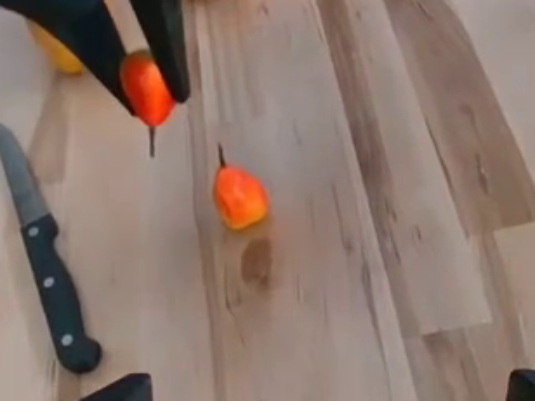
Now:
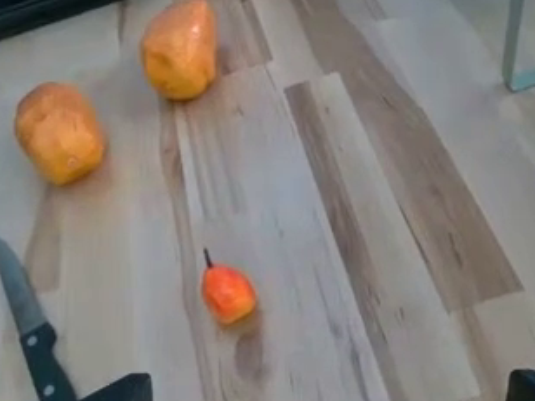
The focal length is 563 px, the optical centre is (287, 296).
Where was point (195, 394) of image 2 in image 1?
[198, 298]
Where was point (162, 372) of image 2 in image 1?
[166, 276]
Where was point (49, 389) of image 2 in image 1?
[49, 281]
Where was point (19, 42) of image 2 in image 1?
out of view
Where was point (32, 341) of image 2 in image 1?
[33, 232]
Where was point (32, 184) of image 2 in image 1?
[39, 71]
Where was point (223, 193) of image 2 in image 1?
[241, 95]
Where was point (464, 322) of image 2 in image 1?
[483, 247]
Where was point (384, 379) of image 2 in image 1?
[394, 298]
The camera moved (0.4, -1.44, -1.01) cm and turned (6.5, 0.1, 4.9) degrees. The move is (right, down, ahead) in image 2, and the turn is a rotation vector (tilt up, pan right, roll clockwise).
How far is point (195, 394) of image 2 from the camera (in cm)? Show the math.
Match in image 1: (198, 298)
Lens distortion: small
With the camera's turn undone = (198, 298) rotated by (-6.5, -0.1, -4.9) degrees = (200, 370)
Shift in y = 370 - 394 = -24 px
Pixels from centre = 370 - 296 = 74 px
Depth = (focal length * move down - pixels from centre * move ahead) / shift = (563 * (-1.44) - 74 * (-1.01)) / (-24) = (-810.72 - (-74.74)) / (-24) = -735.98 / (-24) = 30.7 cm
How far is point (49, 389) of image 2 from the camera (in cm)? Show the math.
Match in image 1: (49, 281)
Lens distortion: small
With the camera's turn undone = (49, 281) rotated by (-6.5, -0.1, -4.9) degrees = (49, 366)
Shift in y = 366 - 389 = -23 px
Pixels from centre = 366 - 296 = 70 px
Depth = (focal length * move down - pixels from centre * move ahead) / shift = (563 * (-1.44) - 70 * (-1.01)) / (-23) = (-810.72 - (-70.7)) / (-23) = -740.02 / (-23) = 32.2 cm
